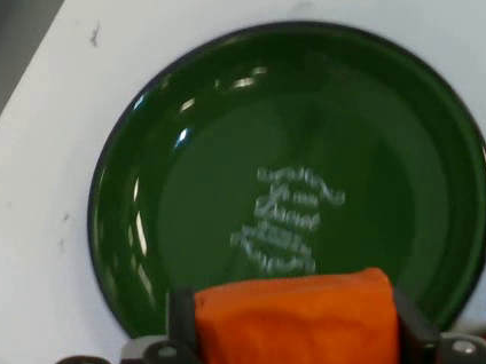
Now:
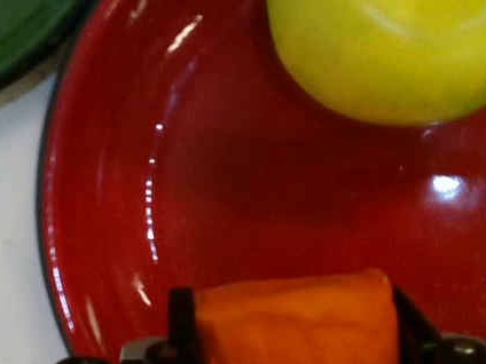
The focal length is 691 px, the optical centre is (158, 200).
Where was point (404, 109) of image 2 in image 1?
out of view
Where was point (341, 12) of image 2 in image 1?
out of view
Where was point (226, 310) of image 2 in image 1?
moved
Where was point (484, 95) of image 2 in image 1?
out of view
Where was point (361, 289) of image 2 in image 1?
moved
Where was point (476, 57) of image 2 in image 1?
out of view
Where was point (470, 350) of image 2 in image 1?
on the gripper
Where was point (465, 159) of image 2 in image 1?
out of view
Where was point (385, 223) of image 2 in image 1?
out of view
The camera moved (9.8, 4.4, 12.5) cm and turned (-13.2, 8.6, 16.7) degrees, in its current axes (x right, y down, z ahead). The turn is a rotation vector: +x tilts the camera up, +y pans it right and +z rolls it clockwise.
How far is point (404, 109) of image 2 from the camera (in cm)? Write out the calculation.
In image 1: out of view, so can't triangulate
Depth ≈ 19.8 cm
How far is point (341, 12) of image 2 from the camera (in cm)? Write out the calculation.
In image 1: out of view, so can't triangulate
Depth ≈ 18.8 cm
